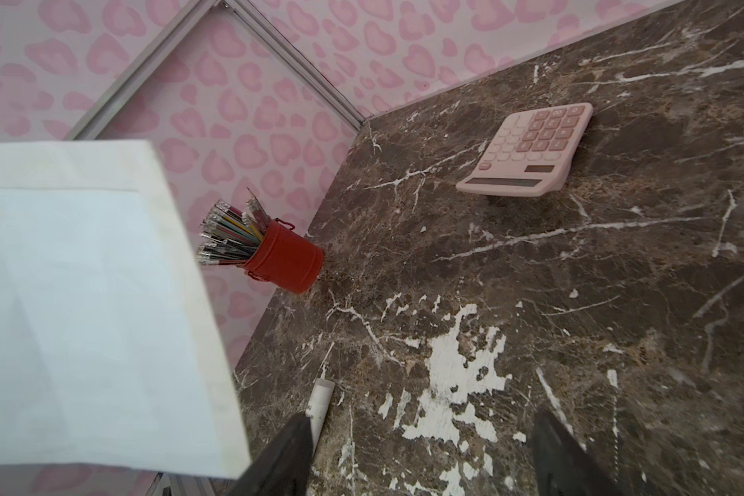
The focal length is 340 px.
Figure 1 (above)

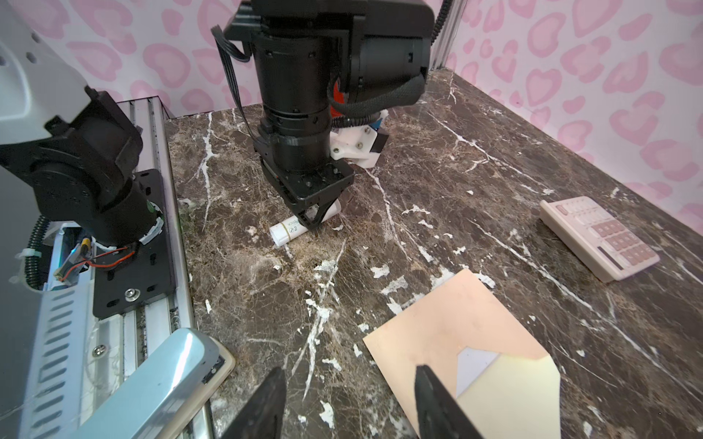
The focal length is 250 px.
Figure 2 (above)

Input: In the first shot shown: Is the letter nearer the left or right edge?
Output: Left
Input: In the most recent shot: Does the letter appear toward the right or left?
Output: Right
